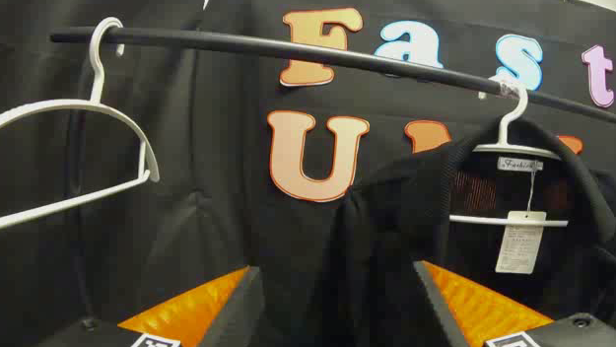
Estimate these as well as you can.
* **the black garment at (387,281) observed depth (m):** 0.380
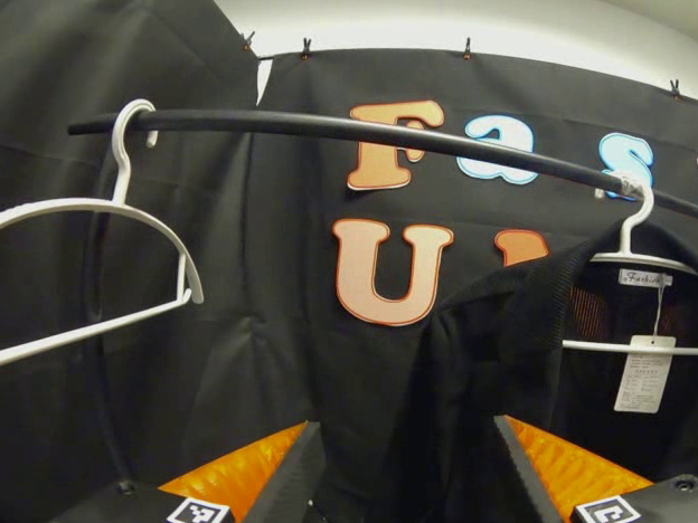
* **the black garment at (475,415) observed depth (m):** 0.325
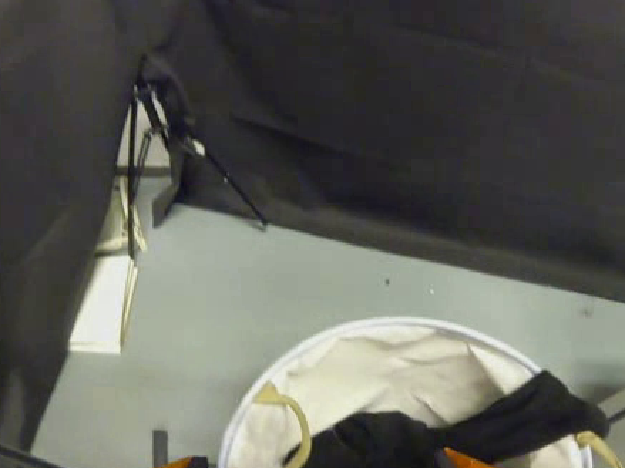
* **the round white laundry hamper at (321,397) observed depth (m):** 0.532
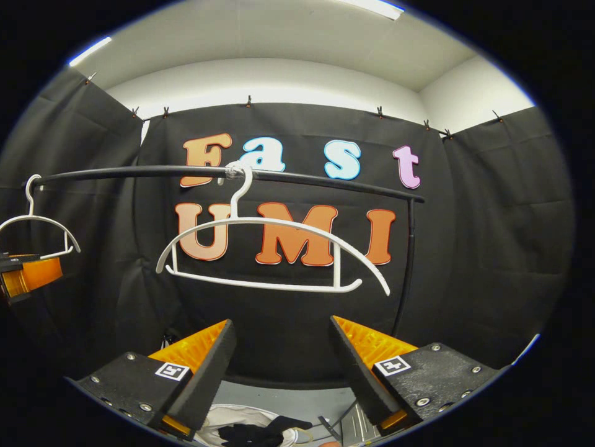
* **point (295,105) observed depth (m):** 1.055
